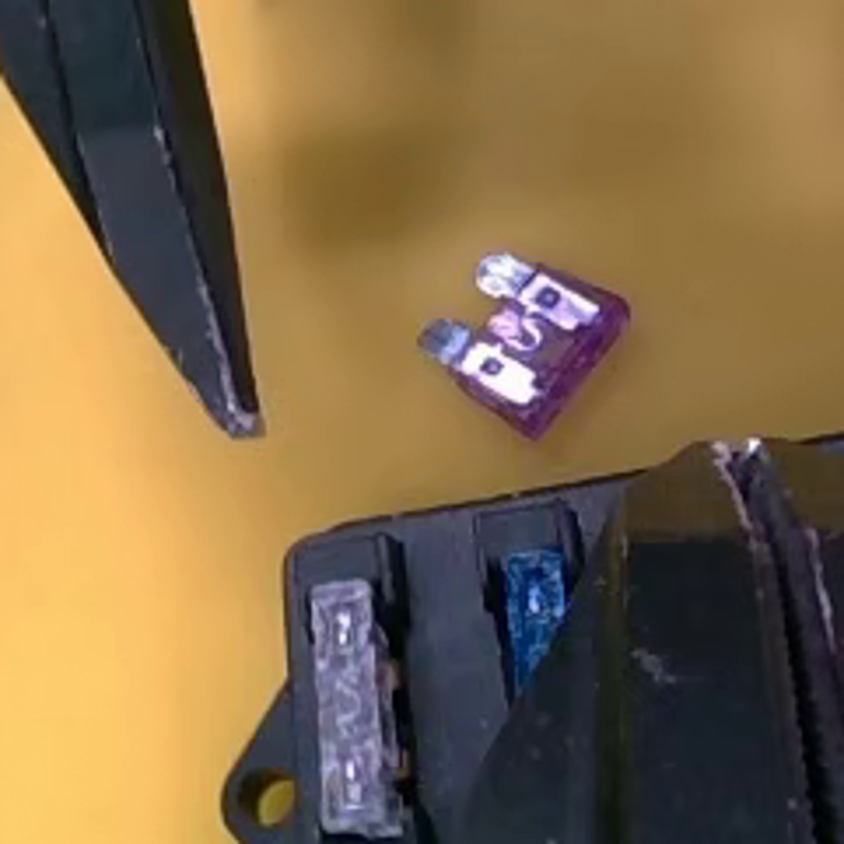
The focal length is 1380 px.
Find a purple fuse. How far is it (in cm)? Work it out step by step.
Position in the image: (534, 344)
Endpoints: (474, 394), (568, 276)
Apparent span = sqrt((568 - 474)^2 + (394 - 276)^2) = 151 px
Real span: about 1.7 cm
Depth = focal length * real span / apparent span = 1380 * 1.7 / 151 = 15.5 cm
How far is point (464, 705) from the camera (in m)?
0.112
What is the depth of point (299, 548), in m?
0.118
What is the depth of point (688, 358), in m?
0.154
